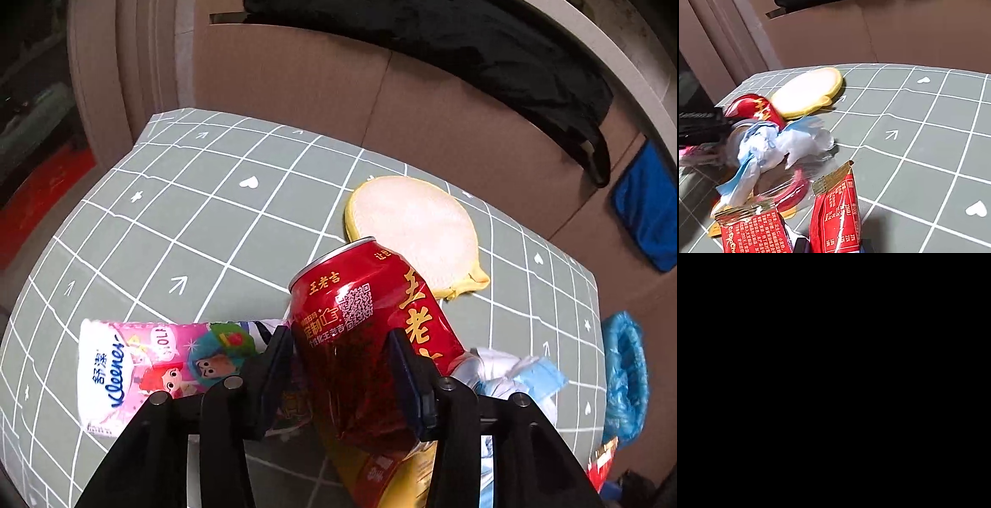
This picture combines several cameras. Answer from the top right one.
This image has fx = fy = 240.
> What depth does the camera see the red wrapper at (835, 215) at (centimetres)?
10.6 cm
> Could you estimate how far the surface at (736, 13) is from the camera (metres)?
0.812 m
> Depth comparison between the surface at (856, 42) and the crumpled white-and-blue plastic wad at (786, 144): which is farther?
the surface at (856, 42)
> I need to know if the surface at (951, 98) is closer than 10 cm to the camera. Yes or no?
no
